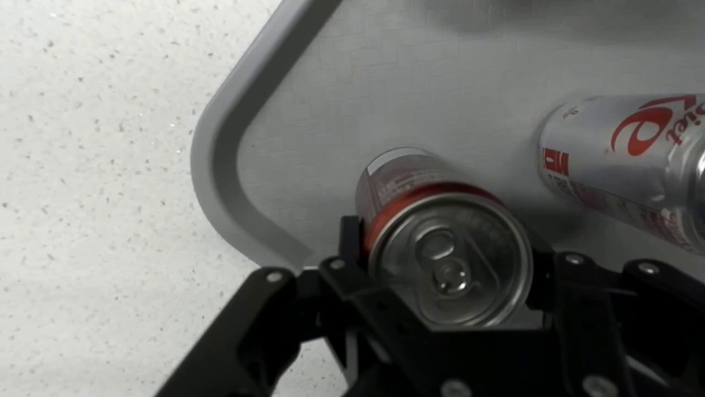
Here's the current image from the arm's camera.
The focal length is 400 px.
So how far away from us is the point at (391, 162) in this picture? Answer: 209 millimeters
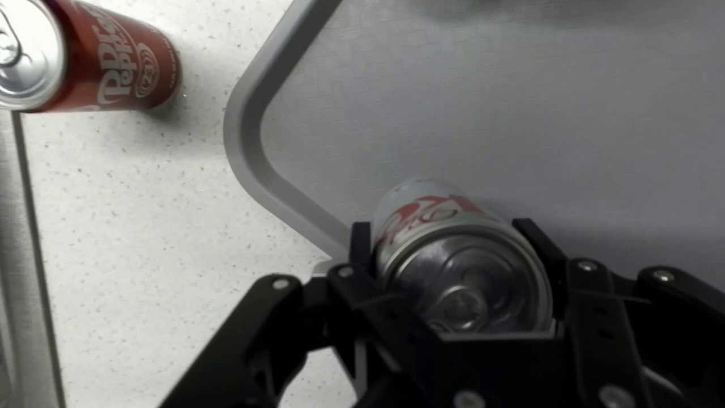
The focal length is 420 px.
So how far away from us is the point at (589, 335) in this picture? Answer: 90 millimeters
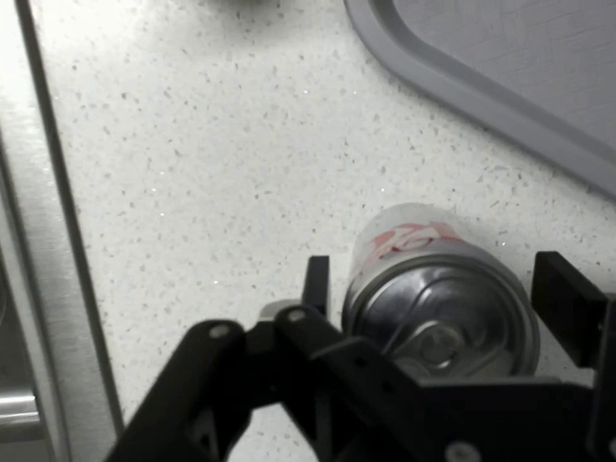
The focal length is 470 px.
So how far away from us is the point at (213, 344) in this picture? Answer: 110 millimeters
